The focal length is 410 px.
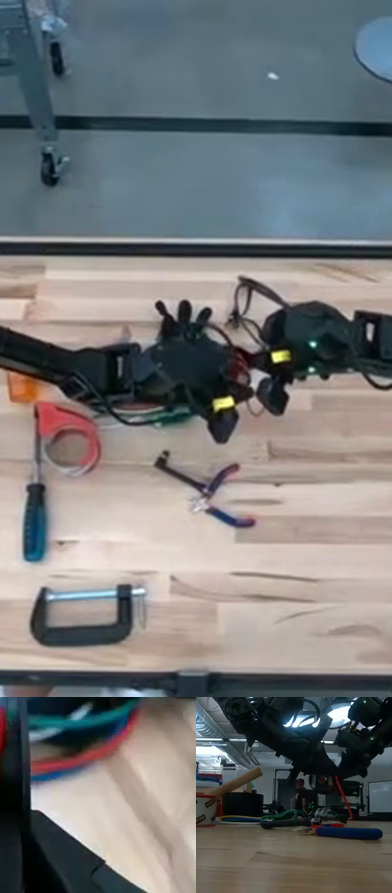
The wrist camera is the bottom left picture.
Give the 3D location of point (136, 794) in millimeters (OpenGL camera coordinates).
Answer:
(19, 1, -242)

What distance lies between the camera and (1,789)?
10.1 centimetres

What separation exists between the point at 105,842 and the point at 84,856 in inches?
5.87

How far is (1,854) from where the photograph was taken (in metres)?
0.077

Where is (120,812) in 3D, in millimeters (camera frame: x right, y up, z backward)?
(10, -9, -237)

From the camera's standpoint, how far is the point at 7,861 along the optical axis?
75mm

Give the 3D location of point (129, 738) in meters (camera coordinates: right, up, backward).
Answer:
(0.017, 0.033, -0.256)

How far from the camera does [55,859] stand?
0.258 ft

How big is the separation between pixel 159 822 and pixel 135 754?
1.62 inches

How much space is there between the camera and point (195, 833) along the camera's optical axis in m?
0.238

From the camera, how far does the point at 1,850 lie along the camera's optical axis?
79 mm

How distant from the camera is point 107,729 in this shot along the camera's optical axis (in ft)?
0.794

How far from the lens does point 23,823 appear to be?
0.308 feet

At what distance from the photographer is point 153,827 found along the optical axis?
0.236 metres

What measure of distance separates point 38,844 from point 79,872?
0.014 meters

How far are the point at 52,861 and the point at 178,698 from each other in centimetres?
19.4

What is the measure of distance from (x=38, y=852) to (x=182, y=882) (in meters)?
0.155

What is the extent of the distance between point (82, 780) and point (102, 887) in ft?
0.568
